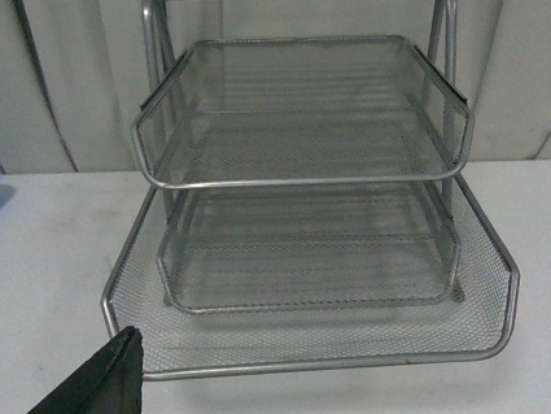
[INFO] lens-to-spot at pixel (23, 331) distance: 0.487 m
[INFO] the spot at pixel (348, 104) camera distance: 0.690 m
[INFO] more distant: the spot at pixel (431, 11) or the spot at pixel (480, 217): the spot at pixel (431, 11)
[INFO] measured distance the spot at pixel (431, 11) to the spot at pixel (139, 256): 0.461 m
[INFO] closer to viewer the spot at pixel (354, 232) vs the spot at pixel (447, 349): the spot at pixel (447, 349)
[INFO] depth to the spot at pixel (139, 256): 0.383 m
[INFO] estimated 3D distance, the spot at pixel (348, 104) to the spot at pixel (23, 331): 0.465 m
